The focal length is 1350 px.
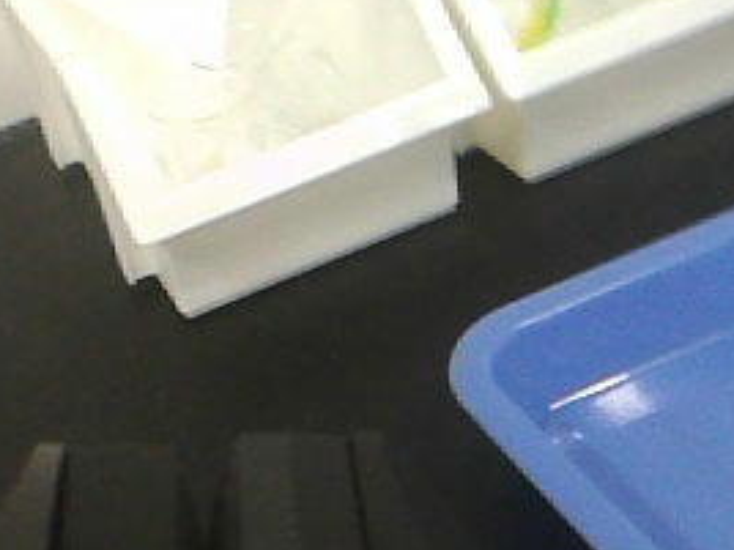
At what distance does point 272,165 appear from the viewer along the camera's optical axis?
512 mm

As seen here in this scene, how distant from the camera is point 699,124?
605 millimetres

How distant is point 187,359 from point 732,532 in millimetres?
215

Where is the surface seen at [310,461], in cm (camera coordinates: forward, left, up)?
(10.9, 0.5, -1.5)

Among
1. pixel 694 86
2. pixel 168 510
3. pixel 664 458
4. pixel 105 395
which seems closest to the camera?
pixel 168 510

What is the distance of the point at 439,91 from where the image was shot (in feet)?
1.749

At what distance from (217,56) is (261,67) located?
0.041 m

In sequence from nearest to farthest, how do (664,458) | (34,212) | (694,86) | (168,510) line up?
(168,510), (664,458), (694,86), (34,212)

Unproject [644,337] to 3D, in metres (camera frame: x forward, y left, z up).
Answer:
(0.468, -0.092, -0.021)

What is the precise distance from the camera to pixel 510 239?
558 mm

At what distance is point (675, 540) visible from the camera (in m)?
0.411

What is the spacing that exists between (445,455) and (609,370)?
0.204ft

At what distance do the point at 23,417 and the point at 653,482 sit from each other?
23.7cm

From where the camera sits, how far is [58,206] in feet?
2.157

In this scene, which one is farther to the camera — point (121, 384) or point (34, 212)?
point (34, 212)

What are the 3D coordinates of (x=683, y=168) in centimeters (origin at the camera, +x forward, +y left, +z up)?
(57.9, -13.0, 4.5)

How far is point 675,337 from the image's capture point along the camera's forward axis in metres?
0.472

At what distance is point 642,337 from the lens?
18.41 inches

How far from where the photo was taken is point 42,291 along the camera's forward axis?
1.943ft

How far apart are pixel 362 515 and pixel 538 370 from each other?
359 mm

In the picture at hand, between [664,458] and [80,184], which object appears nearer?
[664,458]

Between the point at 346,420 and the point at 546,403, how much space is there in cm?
7.0

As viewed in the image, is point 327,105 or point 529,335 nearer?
point 529,335
